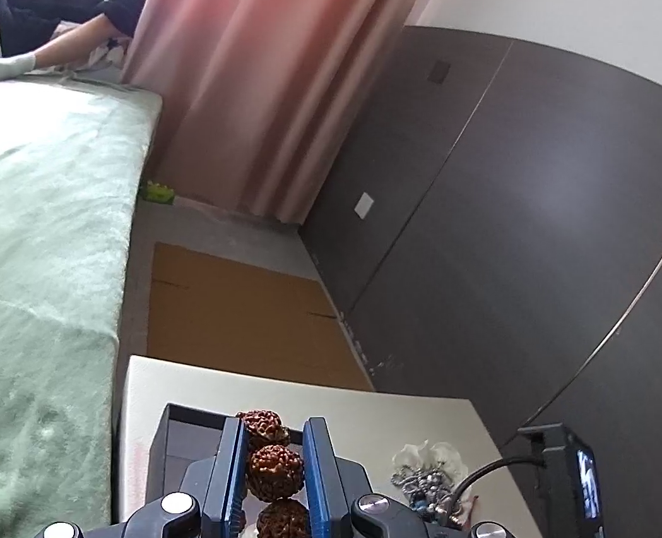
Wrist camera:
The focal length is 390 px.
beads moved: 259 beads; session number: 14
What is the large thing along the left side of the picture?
It is a bed with a pale green cover.
Seen from the camera, which is farther off, the spot at (x=380, y=503) or the spot at (x=559, y=183)?
The spot at (x=559, y=183) is the more distant one.
What distance separates the spot at (x=288, y=378) from the spot near (x=402, y=418)?
About 67.2 cm apart.
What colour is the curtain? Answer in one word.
Pink
Which of the spot at (x=257, y=293) or the spot near (x=402, y=418) is the shorter distance from the camera?
The nearer one is the spot near (x=402, y=418).
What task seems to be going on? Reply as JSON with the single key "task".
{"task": "using a gripper to pick up or put down a string of brown textured beads at a dark box"}
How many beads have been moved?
259 beads have been moved.
I'm wondering how far the spot at (x=380, y=503) is from the spot at (x=442, y=24).
My estimate is 174.4 cm.
